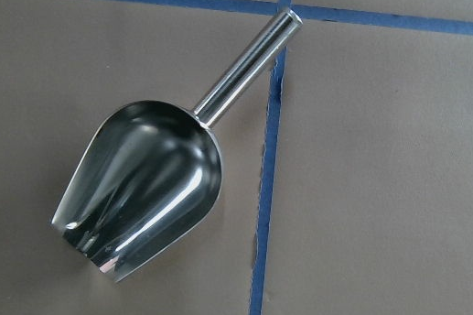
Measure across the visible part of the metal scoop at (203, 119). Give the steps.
Real size ≈ 23.2 cm
Edges: (76, 247), (301, 22)
Size in the image = √((301 − 76)² + (247 − 22)²) = 318 px
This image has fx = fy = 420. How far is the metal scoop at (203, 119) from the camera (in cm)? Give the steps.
Distance from the camera = focal length × real size ÷ size in the image = 420 × 23.2 ÷ 318 = 30.6 cm
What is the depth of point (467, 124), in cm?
33.8
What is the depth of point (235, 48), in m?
0.33
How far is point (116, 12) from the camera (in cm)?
32.8
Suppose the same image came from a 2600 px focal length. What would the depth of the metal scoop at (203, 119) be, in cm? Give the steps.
Distance from the camera = focal length × real size ÷ size in the image = 2600 × 23.2 ÷ 318 = 189.7 cm
